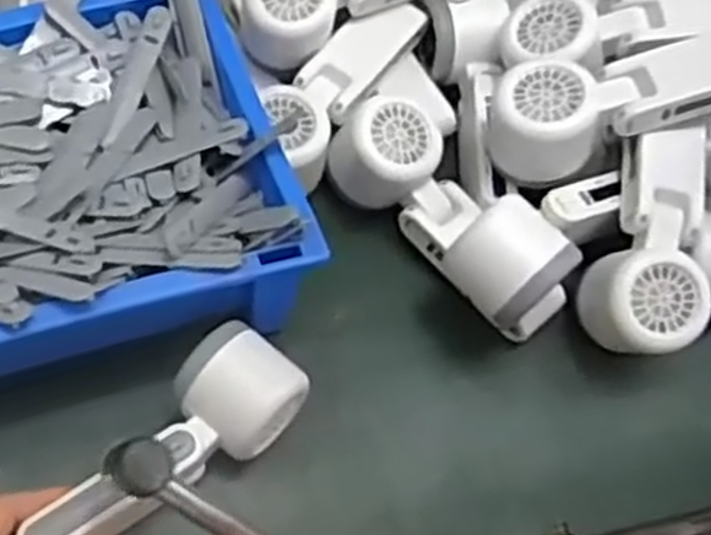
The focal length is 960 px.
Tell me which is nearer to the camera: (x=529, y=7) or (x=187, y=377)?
(x=187, y=377)

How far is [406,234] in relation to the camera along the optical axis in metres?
0.60

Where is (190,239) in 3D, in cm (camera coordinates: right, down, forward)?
(-8.4, -1.4, 48.3)

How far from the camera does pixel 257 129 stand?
0.53 meters

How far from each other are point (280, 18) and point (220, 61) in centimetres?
5.8

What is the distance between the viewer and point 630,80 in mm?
578

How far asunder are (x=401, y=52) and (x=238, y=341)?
23.8cm

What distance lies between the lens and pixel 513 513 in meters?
0.53

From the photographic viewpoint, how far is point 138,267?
18.72 inches

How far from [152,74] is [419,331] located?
21.3 centimetres

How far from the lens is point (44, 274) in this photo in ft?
1.51

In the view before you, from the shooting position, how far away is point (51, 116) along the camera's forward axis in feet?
1.72

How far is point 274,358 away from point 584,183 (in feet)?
0.70

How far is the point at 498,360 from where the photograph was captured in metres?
0.57

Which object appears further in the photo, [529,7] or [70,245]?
[529,7]

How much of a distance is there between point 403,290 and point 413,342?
1.36 inches

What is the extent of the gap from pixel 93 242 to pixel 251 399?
114 mm

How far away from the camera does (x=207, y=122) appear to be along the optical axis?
0.53 meters

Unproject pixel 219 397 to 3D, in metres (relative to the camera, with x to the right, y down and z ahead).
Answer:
(-0.071, 0.067, 0.491)

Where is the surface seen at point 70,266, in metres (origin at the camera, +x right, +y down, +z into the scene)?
(-0.142, -0.001, 0.466)
